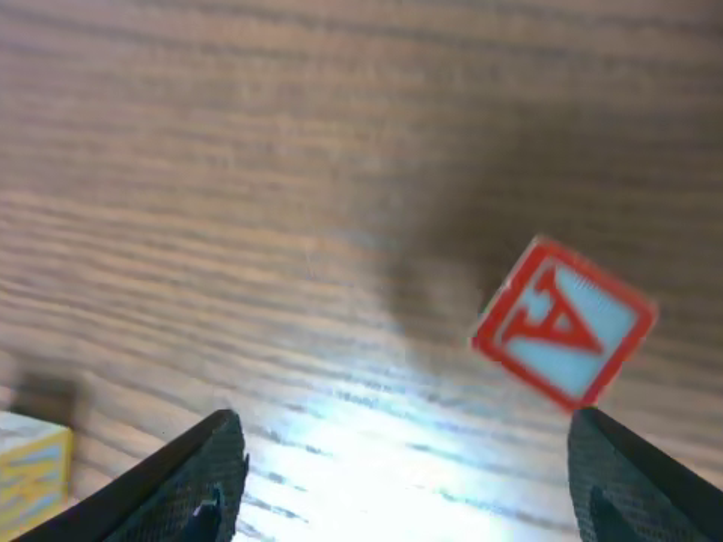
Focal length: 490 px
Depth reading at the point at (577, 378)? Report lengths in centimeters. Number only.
10.1
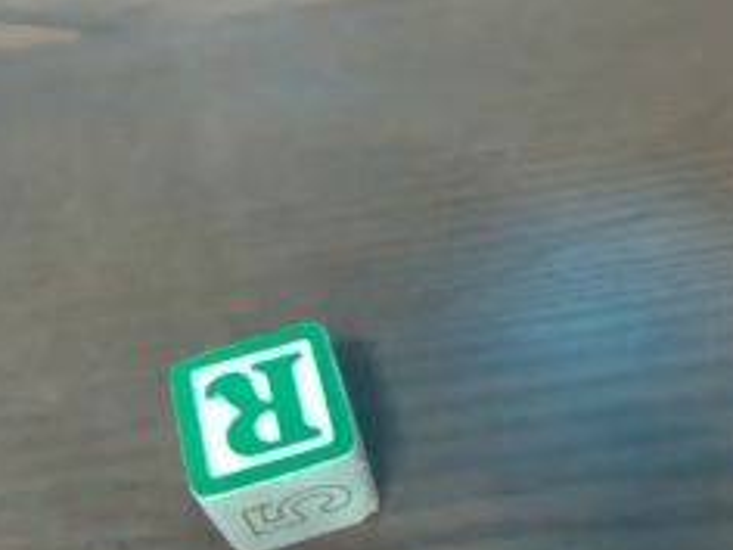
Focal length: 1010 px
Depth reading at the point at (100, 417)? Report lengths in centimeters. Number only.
22.9
